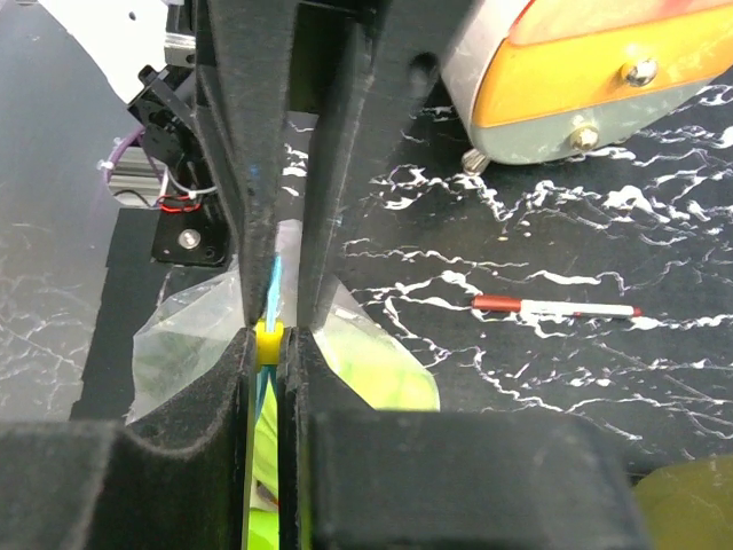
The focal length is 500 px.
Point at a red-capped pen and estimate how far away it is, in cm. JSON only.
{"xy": [486, 303], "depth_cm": 42.7}
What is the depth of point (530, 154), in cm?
44.6
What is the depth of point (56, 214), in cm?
48.8
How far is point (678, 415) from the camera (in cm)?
39.2
